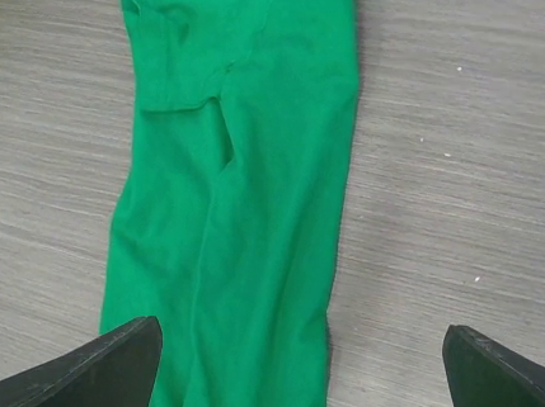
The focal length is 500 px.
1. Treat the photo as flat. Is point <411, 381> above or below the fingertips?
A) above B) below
B
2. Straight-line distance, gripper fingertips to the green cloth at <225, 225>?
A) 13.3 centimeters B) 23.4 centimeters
B
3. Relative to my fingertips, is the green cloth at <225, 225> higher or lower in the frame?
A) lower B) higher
B
